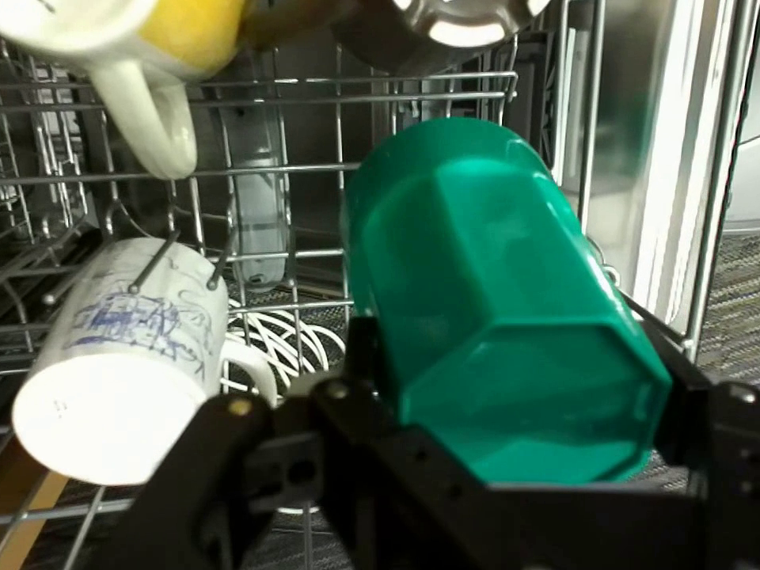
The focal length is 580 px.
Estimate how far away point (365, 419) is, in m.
0.108
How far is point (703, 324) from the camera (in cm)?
42.3
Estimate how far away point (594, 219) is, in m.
0.404
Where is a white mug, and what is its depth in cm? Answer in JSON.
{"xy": [148, 317], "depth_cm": 26.3}
